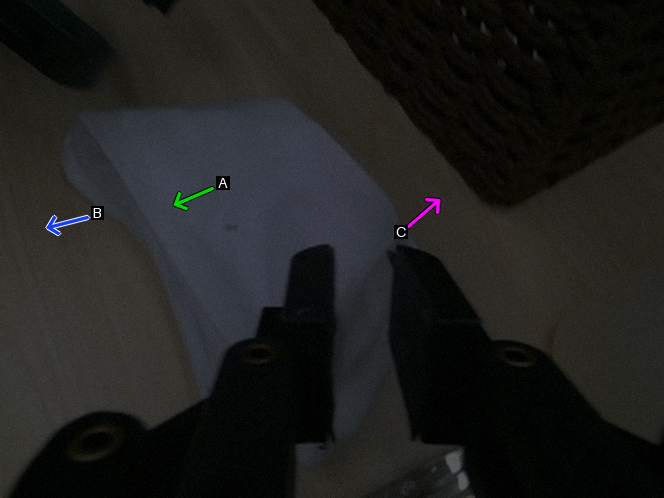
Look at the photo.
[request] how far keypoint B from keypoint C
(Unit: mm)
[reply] Around 167 millimeters, point to point.
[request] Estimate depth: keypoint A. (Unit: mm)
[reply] It's about 168 millimeters away.
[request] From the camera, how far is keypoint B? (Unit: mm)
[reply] 180 millimeters or so.
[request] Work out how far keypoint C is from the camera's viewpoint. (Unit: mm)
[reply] Keypoint C sits about 206 millimeters away.
